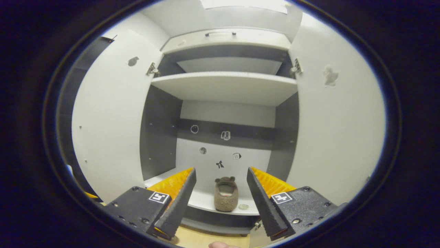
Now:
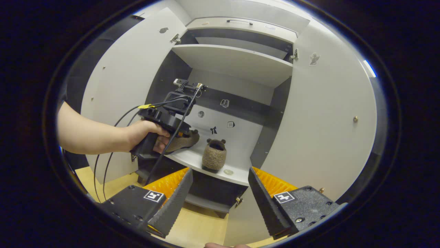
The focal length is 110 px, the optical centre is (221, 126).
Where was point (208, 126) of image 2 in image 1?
[213, 162]
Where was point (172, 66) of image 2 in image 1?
[158, 103]
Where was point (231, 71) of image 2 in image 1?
[225, 98]
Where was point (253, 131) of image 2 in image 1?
[262, 158]
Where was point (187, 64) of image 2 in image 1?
[174, 96]
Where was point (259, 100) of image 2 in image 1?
[262, 124]
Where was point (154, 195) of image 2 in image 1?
on the gripper
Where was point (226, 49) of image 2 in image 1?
[213, 76]
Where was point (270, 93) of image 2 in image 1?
[272, 113]
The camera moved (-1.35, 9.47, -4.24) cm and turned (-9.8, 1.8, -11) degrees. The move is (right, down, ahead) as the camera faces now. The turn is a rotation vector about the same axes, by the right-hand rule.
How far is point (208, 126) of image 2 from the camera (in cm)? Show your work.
Same point in image 1: (213, 162)
Lens distortion: too large to triangulate
Estimated depth ≈ 58.6 cm
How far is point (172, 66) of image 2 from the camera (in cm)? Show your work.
Same point in image 1: (158, 103)
Lens distortion: too large to triangulate
Estimated depth ≈ 39.7 cm
